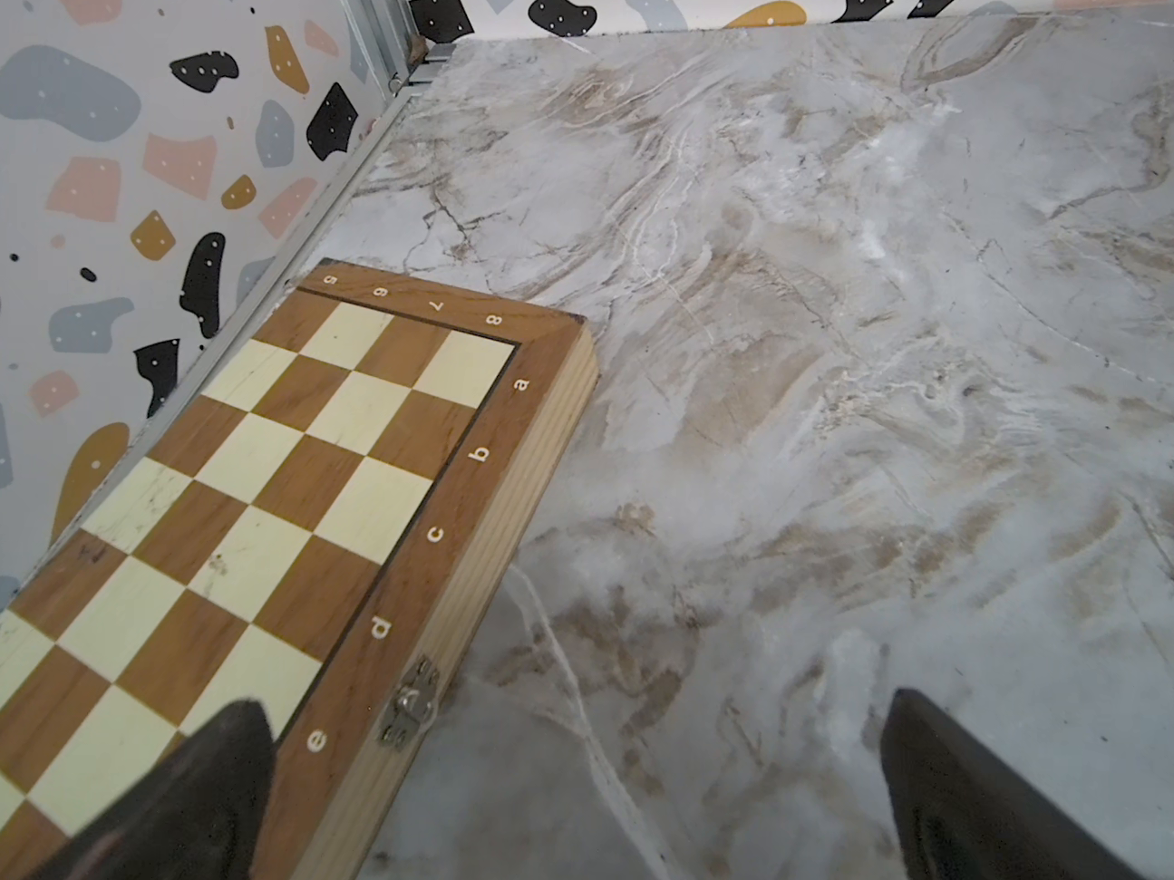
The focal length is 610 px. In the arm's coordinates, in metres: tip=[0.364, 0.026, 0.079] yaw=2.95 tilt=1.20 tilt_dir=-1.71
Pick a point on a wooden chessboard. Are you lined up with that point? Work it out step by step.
Wooden chessboard: at (290, 557)
Going straight down, the gripper lands at: (619, 812)
Error right in the picture ≈ -0.087 m
Error up in the picture ≈ 0.053 m
Picture right, in the arm's axes = (cos(yaw), sin(yaw)) = (cos(2.95), sin(2.95)) = (-0.982, 0.190)
Picture up, in the arm's axes = (-sin(yaw), cos(yaw)) = (-0.190, -0.982)
Move = error right · picture right + error up · picture up = -0.087 · (-0.982, 0.190) + 0.053 · (-0.190, -0.982) = (0.075, -0.069) m
Goal = tip + move = (0.364, 0.026) + (0.075, -0.069) = (0.439, -0.043) m
Length of the move = √(0.075² + (-0.069)²) = 0.102 m
Lined up (within 0.02 m)? 0.102 ≥ 0.02, so no
